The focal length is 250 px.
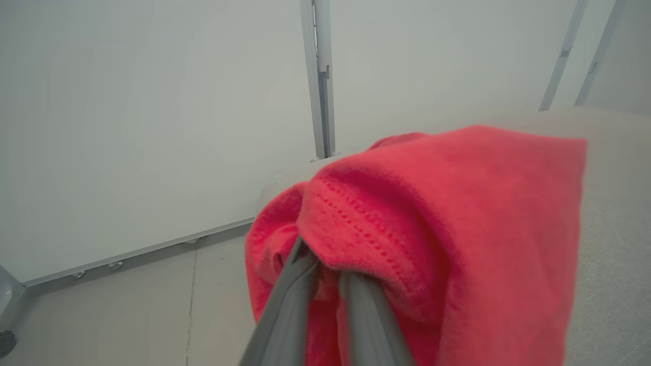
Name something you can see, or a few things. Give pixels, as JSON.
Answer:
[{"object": "stitched red hem", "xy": [433, 229]}]

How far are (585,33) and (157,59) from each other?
142.3 centimetres

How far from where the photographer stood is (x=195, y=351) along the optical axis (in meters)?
0.57

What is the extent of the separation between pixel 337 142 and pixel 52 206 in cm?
79.7

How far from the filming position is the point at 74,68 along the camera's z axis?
0.50 metres

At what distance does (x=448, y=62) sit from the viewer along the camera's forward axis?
821 millimetres

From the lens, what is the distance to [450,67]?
83.4 cm

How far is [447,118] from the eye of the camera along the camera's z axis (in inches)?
37.33

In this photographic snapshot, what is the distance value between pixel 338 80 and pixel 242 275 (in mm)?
645

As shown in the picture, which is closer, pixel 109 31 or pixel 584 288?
pixel 584 288

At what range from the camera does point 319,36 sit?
652mm

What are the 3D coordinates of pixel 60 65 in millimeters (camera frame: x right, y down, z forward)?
(-549, -285, 487)

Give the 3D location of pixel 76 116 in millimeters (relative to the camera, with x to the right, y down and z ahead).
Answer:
(-560, -195, 541)

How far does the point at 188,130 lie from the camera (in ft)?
2.12

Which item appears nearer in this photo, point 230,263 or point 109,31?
point 109,31

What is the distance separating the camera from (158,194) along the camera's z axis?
0.70 metres

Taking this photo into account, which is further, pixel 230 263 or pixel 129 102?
pixel 230 263

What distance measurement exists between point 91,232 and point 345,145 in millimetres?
789
